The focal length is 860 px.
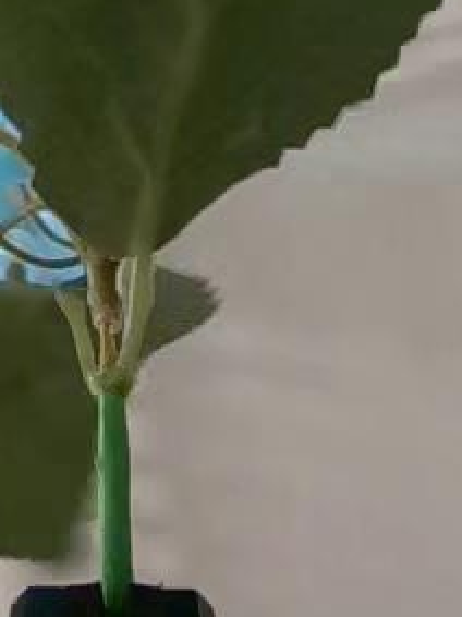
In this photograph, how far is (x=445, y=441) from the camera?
35.1cm

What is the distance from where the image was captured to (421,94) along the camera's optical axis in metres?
0.340

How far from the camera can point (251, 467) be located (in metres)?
0.376

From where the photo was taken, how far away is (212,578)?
1.248 ft

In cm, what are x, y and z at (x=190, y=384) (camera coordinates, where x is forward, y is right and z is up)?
(38.3, -1.8, -3.2)

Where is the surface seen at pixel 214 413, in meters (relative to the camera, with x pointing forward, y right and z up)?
(0.380, -0.008, -0.044)

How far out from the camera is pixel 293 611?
37.2cm

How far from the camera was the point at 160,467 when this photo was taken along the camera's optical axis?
1.274ft

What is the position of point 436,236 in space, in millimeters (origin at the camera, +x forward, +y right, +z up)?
(346, 79, 29)

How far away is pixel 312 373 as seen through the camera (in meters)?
0.366

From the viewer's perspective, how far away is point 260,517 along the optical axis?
1.231ft

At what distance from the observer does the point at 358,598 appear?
36.5 centimetres
